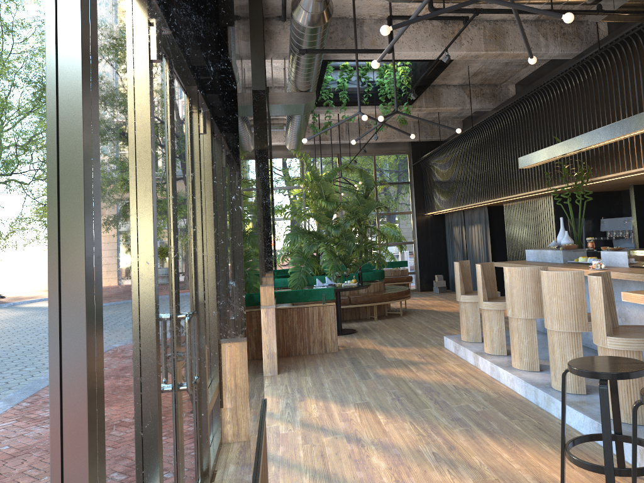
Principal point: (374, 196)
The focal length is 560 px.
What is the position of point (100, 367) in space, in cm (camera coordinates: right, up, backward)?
(-71, -44, -144)

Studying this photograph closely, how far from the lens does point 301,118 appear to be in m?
9.20

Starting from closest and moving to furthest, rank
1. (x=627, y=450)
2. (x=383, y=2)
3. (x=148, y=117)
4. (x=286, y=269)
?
(x=148, y=117), (x=627, y=450), (x=383, y=2), (x=286, y=269)

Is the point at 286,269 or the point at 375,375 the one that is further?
the point at 286,269

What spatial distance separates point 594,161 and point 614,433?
433 cm

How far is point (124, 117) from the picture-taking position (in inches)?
59.1

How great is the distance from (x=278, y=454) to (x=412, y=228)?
11.4 m

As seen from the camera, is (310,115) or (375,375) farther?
(310,115)

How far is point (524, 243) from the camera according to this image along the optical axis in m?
10.2

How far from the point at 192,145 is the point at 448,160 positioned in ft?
37.7

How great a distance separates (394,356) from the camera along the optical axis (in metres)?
6.88

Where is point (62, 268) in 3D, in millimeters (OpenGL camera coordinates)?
(-774, -177, -1382)

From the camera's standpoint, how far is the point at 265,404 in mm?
2402

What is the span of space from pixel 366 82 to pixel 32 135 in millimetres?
9501

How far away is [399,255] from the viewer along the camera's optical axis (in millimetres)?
15014

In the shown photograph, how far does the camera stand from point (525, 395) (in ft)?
16.0

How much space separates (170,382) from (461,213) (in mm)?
12222

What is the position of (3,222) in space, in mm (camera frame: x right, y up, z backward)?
(-738, -52, -1109)

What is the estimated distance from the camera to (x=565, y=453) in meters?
3.09

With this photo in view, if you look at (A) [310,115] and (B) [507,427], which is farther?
(A) [310,115]

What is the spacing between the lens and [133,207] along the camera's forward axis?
148 centimetres

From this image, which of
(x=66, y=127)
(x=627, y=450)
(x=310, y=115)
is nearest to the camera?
(x=66, y=127)

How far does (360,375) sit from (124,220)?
16.2 ft
